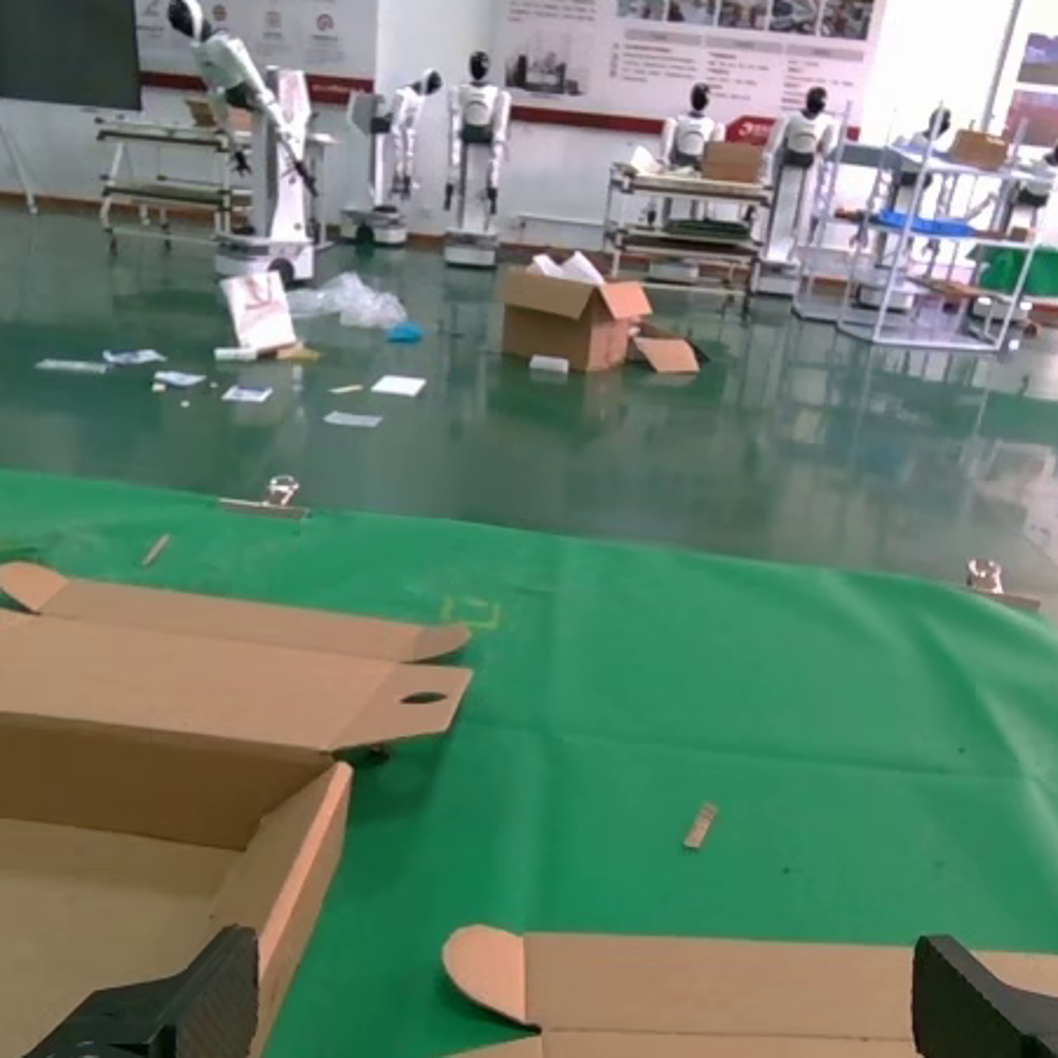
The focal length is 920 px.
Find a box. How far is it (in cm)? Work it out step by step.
Position in the image: (564, 320)
Endpoints: (504, 313), (630, 330)
Apparent size = sqrt((630 - 504)^2 + (330 - 313)^2) = 127 px
True size: about 57.3 cm
Distance = focal length * true size / apparent size = 920 * 57.3 / 127 = 415.1 cm
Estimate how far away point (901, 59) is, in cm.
512.6
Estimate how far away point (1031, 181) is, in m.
4.885
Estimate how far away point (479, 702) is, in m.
0.533
